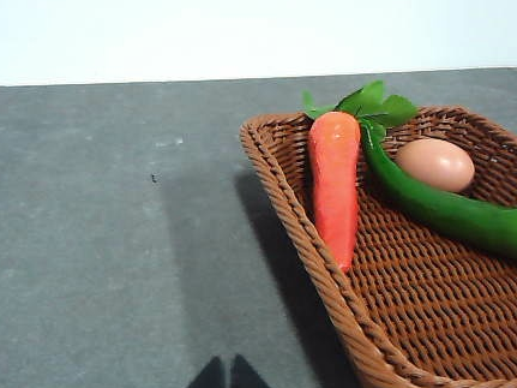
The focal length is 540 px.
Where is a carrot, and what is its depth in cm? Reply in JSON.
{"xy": [336, 183], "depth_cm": 36.7}
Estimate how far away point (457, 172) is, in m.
0.402
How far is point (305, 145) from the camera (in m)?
0.434
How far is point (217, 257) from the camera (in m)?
0.377
